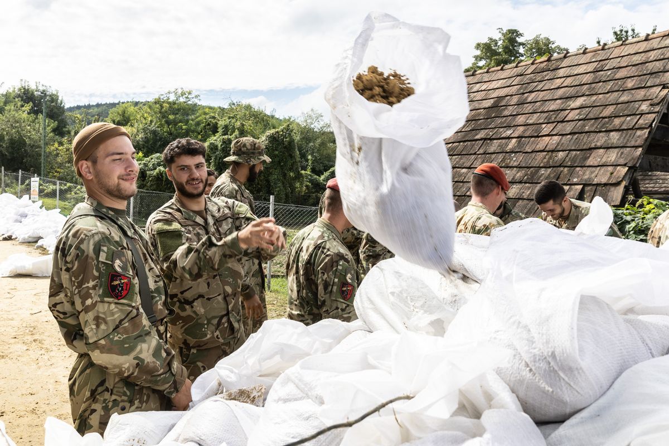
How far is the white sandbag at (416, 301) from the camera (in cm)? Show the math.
Endpoints: (356, 291), (475, 291)
True span: about 36.1 cm
Span in the image = 475 - 356 = 119 px
Focal length: about 500 px
Depth = focal length * true span / span in the image = 500 * 36.1 / 119 = 151.7 cm
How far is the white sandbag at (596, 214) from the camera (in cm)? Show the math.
Endpoints: (596, 196), (596, 236)
True span: about 16.3 cm
Span in the image = 236 - 196 = 40 px
Depth = focal length * true span / span in the image = 500 * 16.3 / 40 = 203.8 cm
